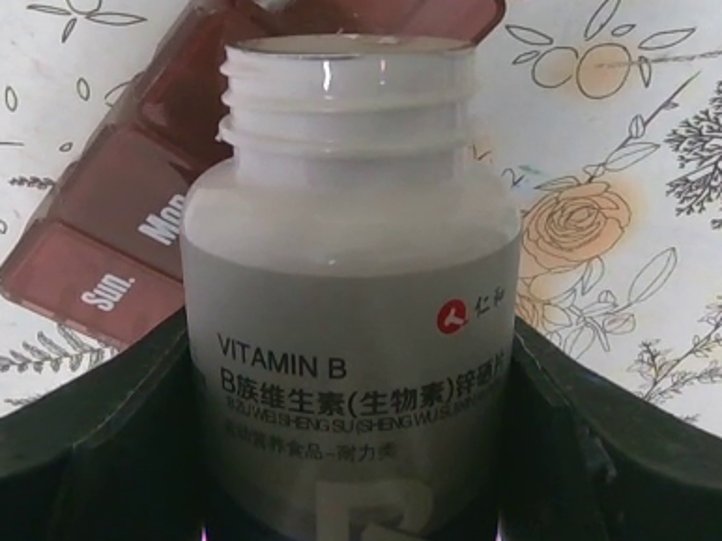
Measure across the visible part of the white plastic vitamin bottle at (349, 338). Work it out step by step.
Actual span ~ 4.5 cm
Edge pixels: (189, 338), (511, 338)
Apparent span = 511 - 189 = 322 px
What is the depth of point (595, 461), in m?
0.073
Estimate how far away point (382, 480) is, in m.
0.096
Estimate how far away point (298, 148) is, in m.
0.089
